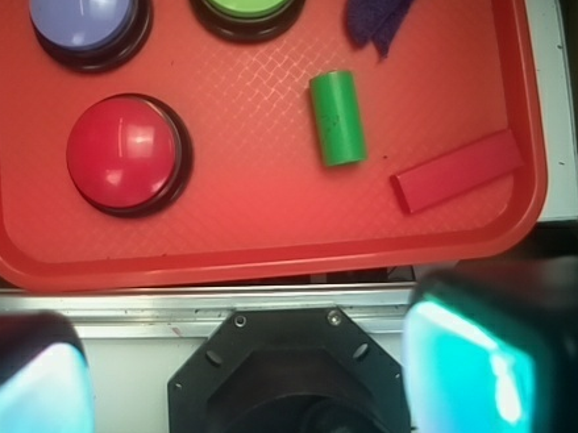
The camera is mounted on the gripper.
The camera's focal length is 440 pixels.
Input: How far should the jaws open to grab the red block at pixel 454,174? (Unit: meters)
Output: 0.030m
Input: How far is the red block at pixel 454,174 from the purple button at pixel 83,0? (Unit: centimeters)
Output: 27.9cm
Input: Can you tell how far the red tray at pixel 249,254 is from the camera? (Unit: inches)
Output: 11.9in
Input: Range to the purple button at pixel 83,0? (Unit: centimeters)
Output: 28.0cm
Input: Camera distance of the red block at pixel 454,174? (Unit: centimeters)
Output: 30.3cm
